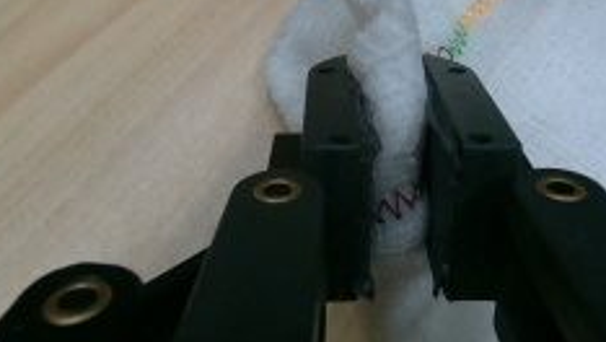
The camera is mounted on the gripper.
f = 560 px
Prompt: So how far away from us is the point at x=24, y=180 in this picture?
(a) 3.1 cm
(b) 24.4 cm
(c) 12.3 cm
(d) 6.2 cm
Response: c

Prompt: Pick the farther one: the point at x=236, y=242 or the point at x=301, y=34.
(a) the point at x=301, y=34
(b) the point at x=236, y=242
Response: a

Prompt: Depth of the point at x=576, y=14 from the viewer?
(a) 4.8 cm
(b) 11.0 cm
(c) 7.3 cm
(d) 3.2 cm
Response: b

